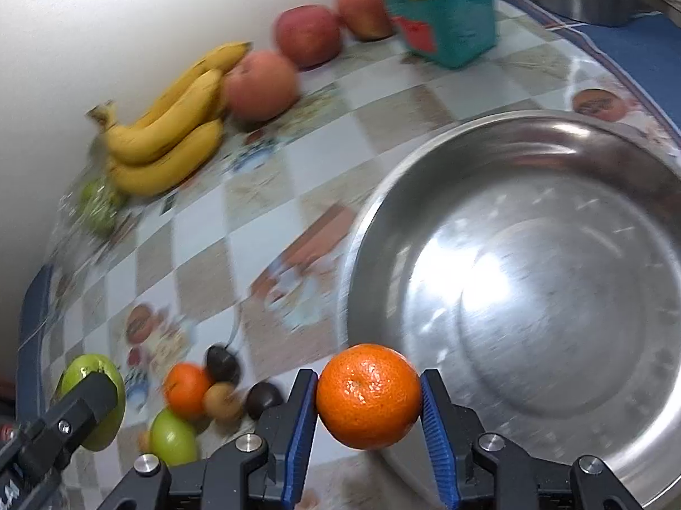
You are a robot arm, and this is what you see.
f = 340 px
> Does the orange seen at [368, 387] lie farther from the camera than the teal box seen at [451, 28], or closer to it?
Closer
> With the teal box seen at [451, 28] as the fixed target, is the orange seen at [368, 387] moved down or up in the image?
Up
> Does the width of the orange seen at [368, 387] fall short of 1.8 inches?
Yes
